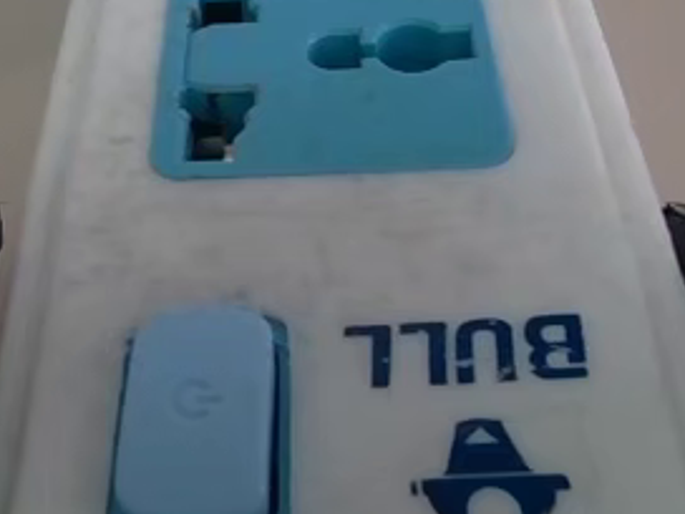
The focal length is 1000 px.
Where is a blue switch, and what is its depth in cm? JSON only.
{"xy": [202, 439], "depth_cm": 6.6}
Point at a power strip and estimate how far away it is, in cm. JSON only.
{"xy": [353, 442], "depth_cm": 6.8}
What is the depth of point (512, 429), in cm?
6.8
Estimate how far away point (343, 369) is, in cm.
7.2
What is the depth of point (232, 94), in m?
0.093
